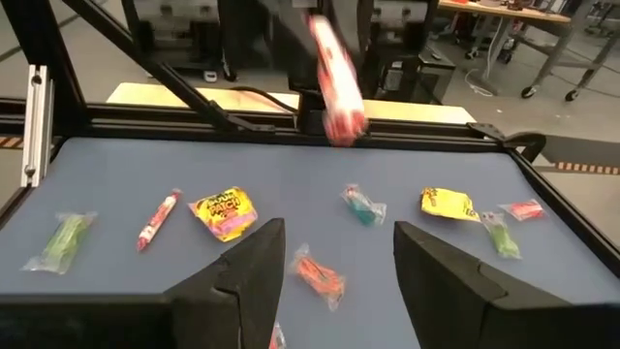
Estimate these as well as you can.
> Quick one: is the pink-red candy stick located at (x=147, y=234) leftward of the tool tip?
yes
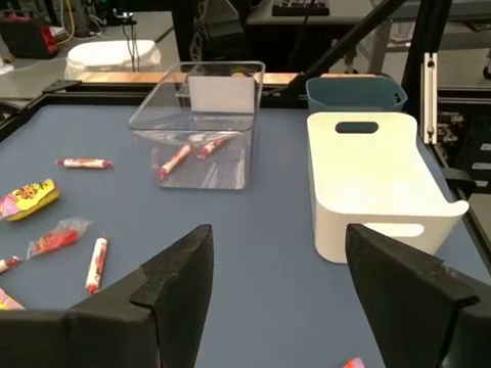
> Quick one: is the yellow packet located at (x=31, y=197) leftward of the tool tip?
yes
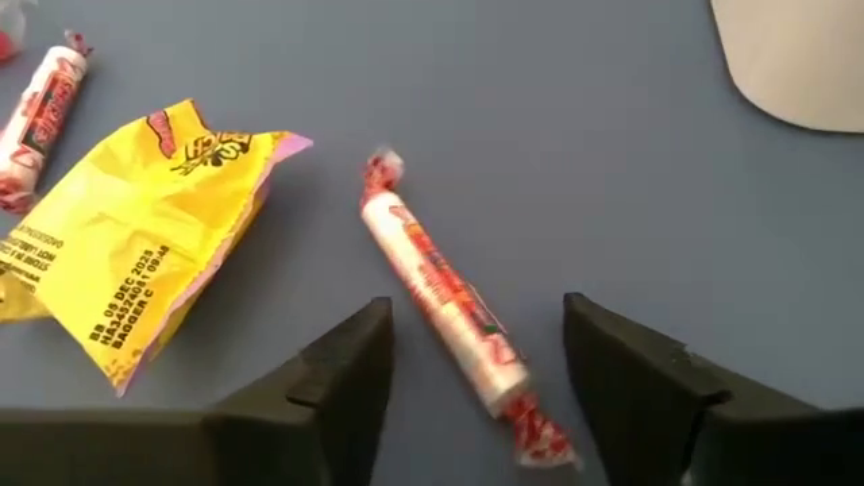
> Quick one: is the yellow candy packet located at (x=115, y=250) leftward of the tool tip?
yes
